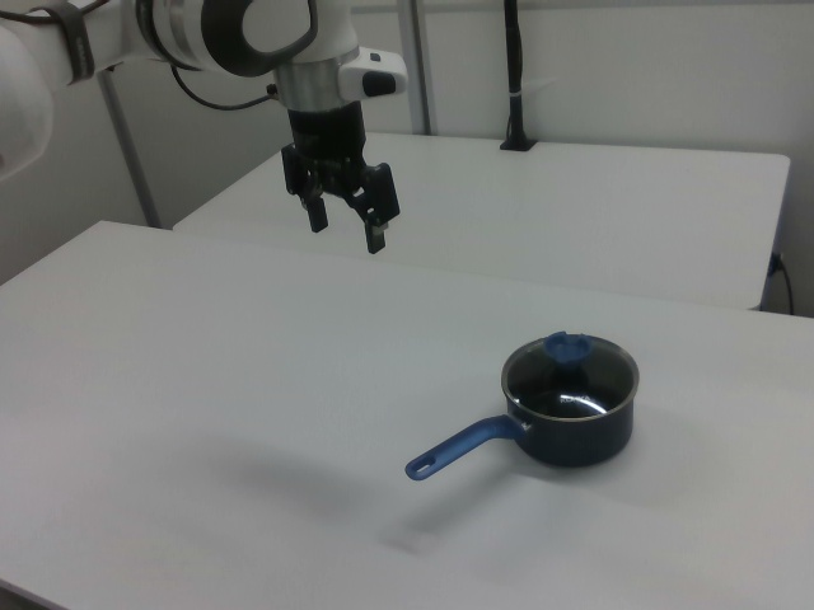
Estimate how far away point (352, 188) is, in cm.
81.3
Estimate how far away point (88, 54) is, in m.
0.662
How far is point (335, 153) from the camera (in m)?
0.780
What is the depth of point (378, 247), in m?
0.838
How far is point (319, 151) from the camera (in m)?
0.778
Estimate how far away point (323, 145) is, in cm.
77.4
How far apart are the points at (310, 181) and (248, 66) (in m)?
0.198
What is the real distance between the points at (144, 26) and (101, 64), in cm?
5.1
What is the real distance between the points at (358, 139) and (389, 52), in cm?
9.3
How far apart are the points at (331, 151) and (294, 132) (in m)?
0.044
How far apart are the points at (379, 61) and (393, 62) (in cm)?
1.4
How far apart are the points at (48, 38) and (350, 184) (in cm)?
30.8
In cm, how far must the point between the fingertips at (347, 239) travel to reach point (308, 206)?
5.9
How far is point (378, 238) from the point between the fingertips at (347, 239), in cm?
6.1
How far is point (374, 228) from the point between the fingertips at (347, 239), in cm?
6.4
